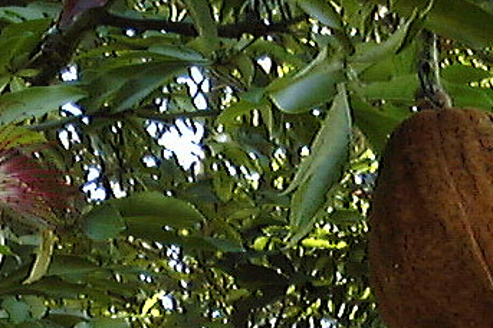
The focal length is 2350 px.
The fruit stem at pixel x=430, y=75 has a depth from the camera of 4.8ft.
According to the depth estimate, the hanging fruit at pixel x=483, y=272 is 4.3ft from the camera.
